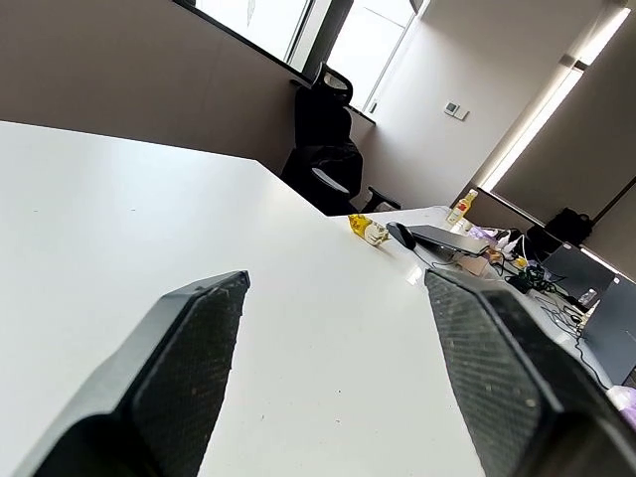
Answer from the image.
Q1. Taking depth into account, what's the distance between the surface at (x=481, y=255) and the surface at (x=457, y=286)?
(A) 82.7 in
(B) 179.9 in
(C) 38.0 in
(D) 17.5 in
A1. C

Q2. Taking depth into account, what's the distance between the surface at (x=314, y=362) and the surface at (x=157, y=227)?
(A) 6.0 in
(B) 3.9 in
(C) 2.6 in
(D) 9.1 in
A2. D

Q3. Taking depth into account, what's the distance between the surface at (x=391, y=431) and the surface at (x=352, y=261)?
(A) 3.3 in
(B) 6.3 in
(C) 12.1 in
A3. C

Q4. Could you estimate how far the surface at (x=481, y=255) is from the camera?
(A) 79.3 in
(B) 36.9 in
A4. B

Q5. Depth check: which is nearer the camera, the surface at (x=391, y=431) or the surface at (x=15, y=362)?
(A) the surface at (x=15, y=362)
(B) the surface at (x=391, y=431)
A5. A

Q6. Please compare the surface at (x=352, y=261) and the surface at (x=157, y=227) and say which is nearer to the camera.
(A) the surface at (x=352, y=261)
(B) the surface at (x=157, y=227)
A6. B

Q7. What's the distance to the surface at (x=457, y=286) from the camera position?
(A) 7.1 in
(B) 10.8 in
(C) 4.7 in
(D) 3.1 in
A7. D

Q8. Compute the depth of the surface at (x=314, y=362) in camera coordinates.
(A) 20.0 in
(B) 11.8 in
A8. B

